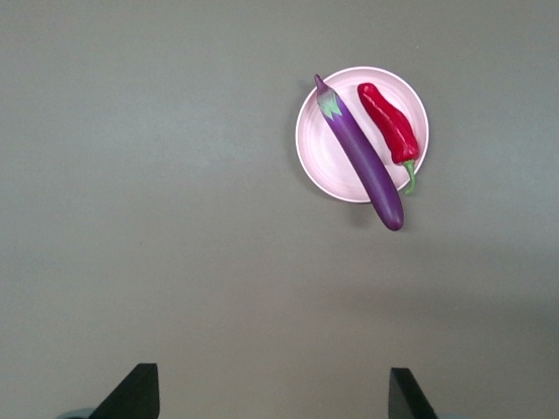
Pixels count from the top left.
Figure out the distance from the fingertips to the purple eggplant. (in mm) Tell me briefly.
roughly 445 mm

